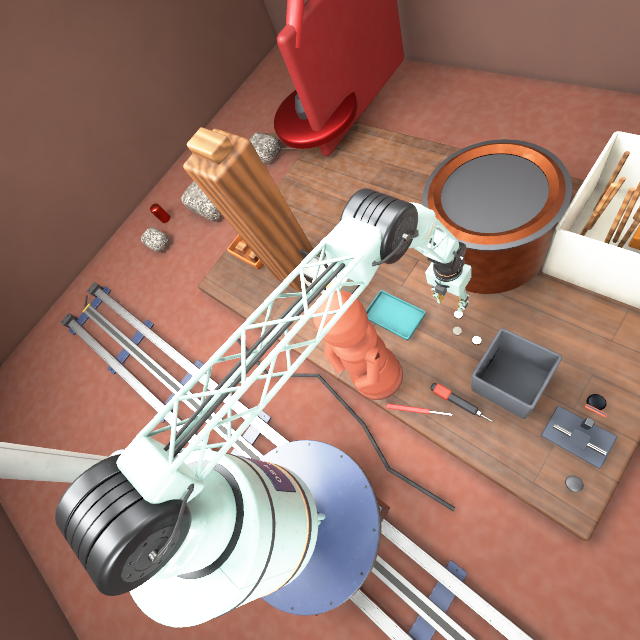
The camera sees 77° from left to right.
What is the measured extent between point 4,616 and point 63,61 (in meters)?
2.426

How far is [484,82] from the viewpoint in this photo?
2.100 meters

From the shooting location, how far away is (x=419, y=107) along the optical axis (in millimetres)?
2173

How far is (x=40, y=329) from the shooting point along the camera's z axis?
2411 millimetres

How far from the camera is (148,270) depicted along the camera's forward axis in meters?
2.324

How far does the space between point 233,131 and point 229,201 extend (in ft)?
5.134

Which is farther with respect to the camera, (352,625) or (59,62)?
(59,62)

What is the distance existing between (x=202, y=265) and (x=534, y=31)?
195.3 cm

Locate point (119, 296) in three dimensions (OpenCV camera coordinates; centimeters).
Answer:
(-115.8, -13.6, 231.2)

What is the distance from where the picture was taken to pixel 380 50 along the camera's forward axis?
2077 mm

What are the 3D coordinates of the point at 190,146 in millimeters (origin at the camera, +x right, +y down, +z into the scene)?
(-403, -540, 1246)

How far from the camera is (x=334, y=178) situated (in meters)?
2.090

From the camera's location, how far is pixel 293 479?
3.186 ft

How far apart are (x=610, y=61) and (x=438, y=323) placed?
4.585ft

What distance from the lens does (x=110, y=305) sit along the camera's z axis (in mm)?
2247

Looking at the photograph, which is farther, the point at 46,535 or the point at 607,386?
the point at 46,535

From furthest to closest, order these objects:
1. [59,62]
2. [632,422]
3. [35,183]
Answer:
[35,183] > [59,62] > [632,422]

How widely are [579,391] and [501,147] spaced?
2.906 feet

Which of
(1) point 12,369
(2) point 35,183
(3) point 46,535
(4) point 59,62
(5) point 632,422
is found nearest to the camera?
(5) point 632,422

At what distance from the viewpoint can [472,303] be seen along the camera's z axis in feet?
5.206

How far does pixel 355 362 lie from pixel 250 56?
99.51 inches

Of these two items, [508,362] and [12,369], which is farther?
[12,369]

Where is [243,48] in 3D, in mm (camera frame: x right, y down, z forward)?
(-512, -1817, 2679)
